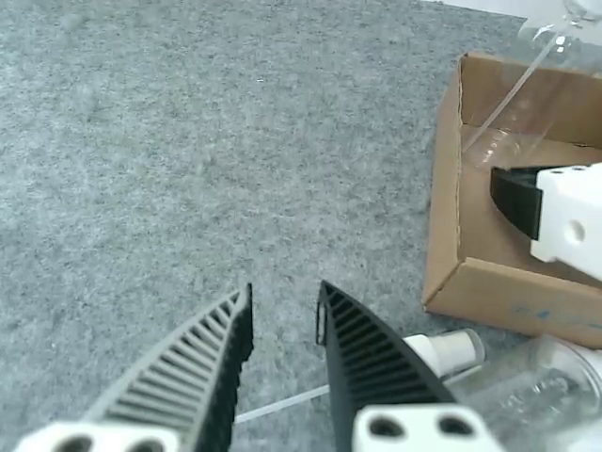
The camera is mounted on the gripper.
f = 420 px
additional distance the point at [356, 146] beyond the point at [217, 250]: 4.5 centimetres
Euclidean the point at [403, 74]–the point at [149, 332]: 25.6 centimetres
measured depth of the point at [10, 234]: 23.7 centimetres
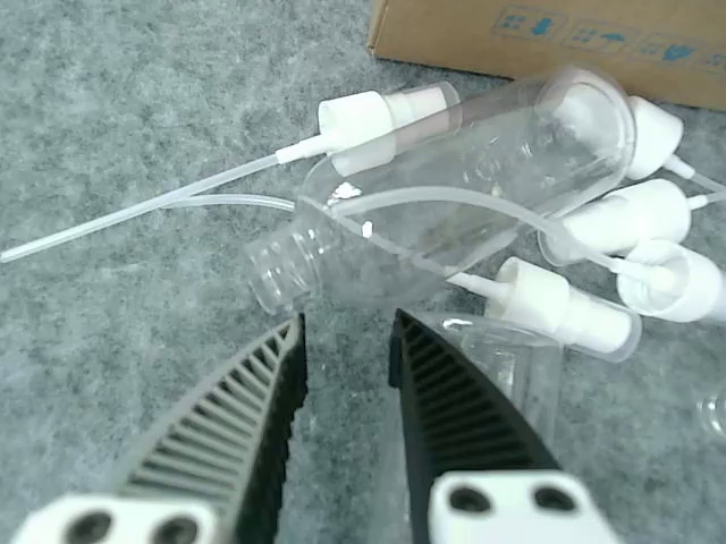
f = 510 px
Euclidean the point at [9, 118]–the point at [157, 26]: 5.8 centimetres
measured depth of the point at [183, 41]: 18.0 centimetres
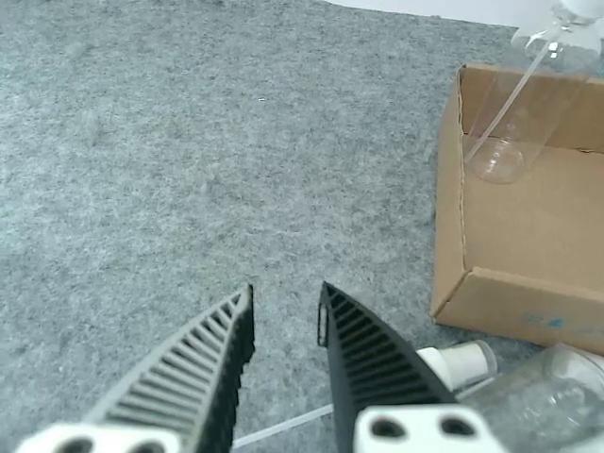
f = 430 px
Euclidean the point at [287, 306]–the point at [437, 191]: 13.9 centimetres
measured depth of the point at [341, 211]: 30.3 centimetres
